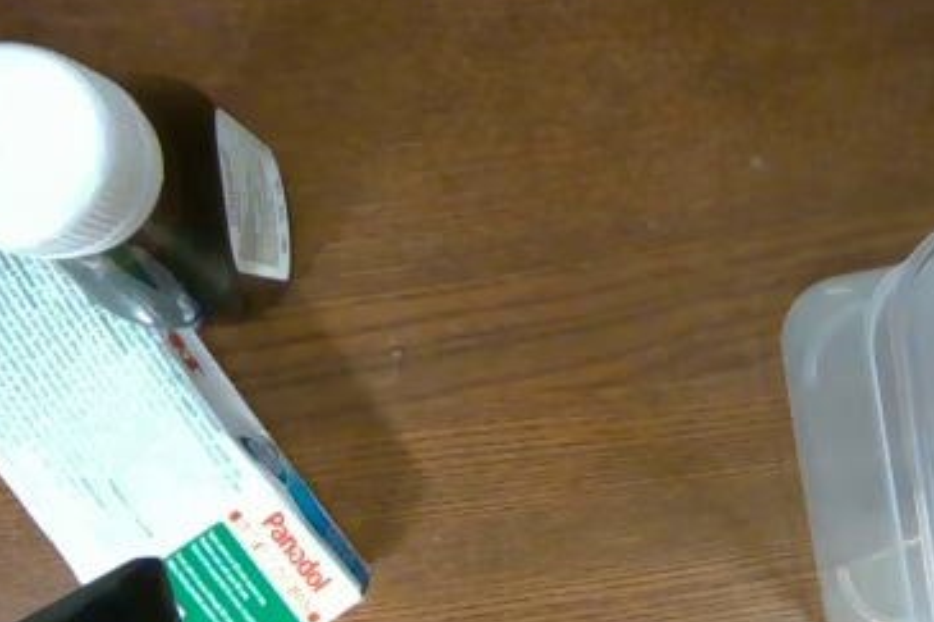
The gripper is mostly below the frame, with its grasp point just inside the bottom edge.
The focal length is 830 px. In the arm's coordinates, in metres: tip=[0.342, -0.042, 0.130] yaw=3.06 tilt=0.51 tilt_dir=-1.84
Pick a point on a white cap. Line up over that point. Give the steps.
White cap: pixel (31, 167)
Going straight down, the gripper lands at: (532, 445)
Gap right in the image ≈ -0.077 m
Gap up in the image ≈ 0.054 m
Image right, in the arm's axes = (cos(yaw), sin(yaw)) = (cos(3.06), sin(3.06)) = (-0.997, 0.082)
Image up, in the arm's axes = (-sin(yaw), cos(yaw)) = (-0.082, -0.997)
Move = gap right · image right + gap up · image up = -0.077 · (-0.997, 0.082) + 0.054 · (-0.082, -0.997) = (0.072, -0.060) m
Goal = tip + move = (0.342, -0.042) + (0.072, -0.060) = (0.414, -0.102) m
Length of the move = √(0.072² + (-0.060)²) = 0.094 m
Lined up before the move (within 0.02 m)? 0.094 ≥ 0.02, so no
